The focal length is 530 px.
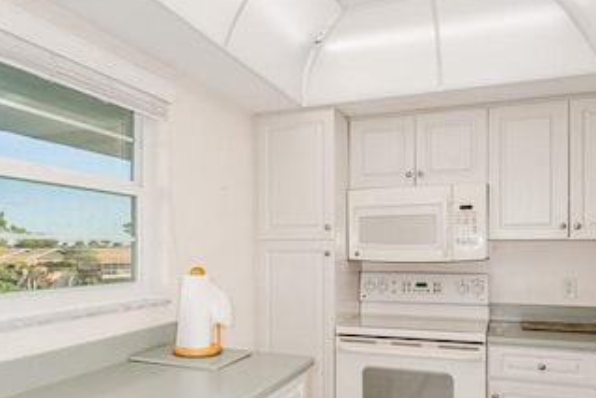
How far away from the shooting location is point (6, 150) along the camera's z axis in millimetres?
1628

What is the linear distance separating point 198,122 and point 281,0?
0.67 metres

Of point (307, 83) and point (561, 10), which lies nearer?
point (561, 10)

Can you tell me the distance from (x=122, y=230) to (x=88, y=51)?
70 cm

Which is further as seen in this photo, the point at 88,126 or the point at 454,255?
the point at 454,255

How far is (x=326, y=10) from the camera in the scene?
2.56 metres

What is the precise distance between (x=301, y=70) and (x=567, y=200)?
153 cm

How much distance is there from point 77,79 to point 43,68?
14 centimetres

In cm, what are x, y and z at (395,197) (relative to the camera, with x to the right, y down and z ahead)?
(53, 0, 297)

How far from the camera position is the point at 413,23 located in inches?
105

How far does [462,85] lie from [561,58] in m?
0.42

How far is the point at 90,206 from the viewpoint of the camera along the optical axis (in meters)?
1.97

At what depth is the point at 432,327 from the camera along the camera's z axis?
2780 millimetres

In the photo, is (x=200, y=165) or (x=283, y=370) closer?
(x=283, y=370)

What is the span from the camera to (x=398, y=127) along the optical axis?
10.3ft

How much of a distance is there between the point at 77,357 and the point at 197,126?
125 centimetres

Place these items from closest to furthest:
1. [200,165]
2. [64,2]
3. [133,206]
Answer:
[64,2] < [133,206] < [200,165]

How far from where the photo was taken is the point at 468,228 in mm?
2860

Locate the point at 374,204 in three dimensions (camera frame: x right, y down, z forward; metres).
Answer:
(0.42, 0.04, 3.00)

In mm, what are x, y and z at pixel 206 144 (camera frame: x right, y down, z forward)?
(-465, -260, 2643)

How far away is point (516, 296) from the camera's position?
3114mm

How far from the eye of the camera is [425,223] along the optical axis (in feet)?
9.55

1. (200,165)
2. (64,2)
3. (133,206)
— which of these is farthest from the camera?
(200,165)
